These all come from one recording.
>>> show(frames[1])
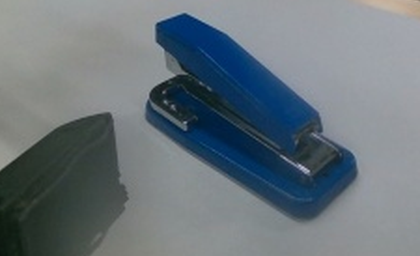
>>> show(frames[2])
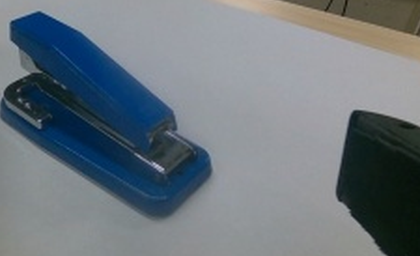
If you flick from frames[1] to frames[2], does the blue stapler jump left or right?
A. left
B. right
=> A. left
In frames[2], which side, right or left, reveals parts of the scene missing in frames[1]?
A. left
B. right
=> B. right
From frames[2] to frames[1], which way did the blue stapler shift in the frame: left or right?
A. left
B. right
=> B. right
